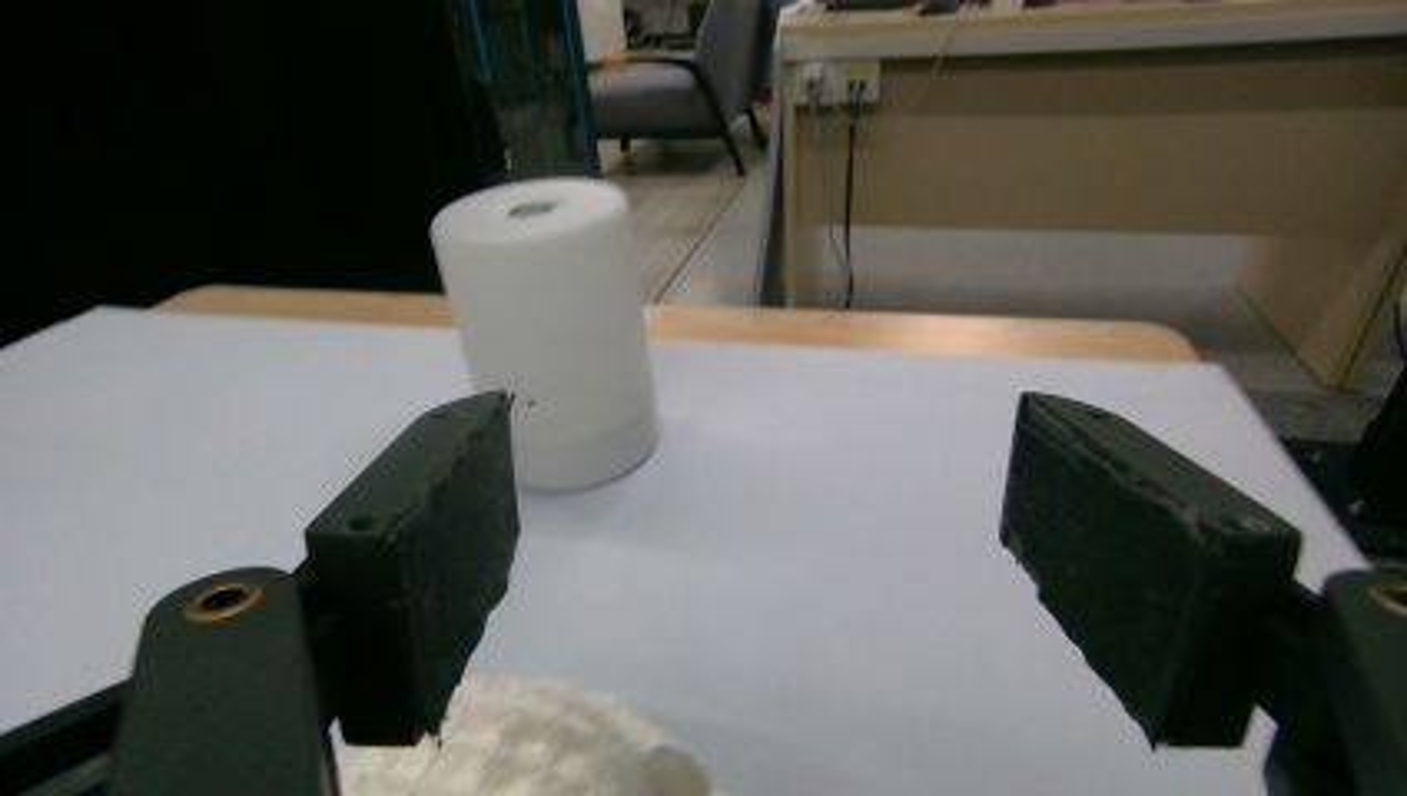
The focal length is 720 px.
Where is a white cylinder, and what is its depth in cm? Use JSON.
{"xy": [535, 247], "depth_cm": 27.2}
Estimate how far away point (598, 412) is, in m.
0.315
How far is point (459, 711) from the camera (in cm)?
17.2
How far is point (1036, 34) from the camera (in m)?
1.308
